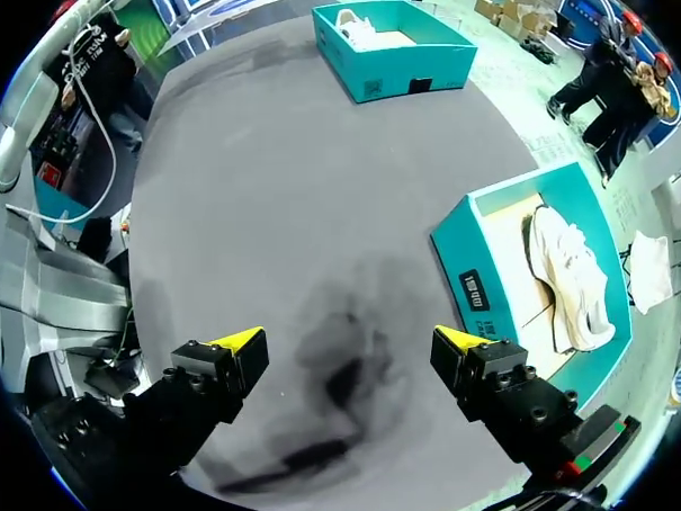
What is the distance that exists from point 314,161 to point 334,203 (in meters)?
0.096

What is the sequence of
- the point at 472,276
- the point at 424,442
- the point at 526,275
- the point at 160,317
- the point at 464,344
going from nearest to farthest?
the point at 464,344 < the point at 472,276 < the point at 424,442 < the point at 526,275 < the point at 160,317

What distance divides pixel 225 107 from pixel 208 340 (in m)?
0.548

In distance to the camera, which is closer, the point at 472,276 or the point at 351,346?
the point at 472,276

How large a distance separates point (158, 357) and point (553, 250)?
751 mm

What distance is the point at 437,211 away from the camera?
0.374 meters

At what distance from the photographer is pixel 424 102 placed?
1.419 ft

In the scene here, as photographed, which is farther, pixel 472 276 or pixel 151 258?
pixel 151 258

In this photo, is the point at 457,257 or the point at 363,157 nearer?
the point at 457,257

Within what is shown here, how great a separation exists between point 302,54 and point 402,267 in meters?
0.666

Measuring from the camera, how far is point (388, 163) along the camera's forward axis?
401 millimetres

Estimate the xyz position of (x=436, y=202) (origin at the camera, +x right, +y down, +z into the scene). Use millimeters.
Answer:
(163, -91, 378)

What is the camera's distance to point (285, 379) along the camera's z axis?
0.332 meters

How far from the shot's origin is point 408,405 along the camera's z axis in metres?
0.308

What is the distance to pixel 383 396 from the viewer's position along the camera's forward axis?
12.44 inches

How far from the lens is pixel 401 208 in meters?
0.380

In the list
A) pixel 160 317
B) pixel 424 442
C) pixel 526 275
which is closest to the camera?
pixel 424 442

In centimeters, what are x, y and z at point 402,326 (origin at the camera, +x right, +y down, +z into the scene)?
(9.2, 10.8, 33.8)

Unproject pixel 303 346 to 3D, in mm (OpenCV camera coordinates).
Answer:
(-57, 138, 343)

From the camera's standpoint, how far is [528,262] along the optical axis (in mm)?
331

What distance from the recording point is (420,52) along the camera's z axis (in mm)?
321

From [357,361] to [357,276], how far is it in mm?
131

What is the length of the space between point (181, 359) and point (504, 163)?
1.834 ft
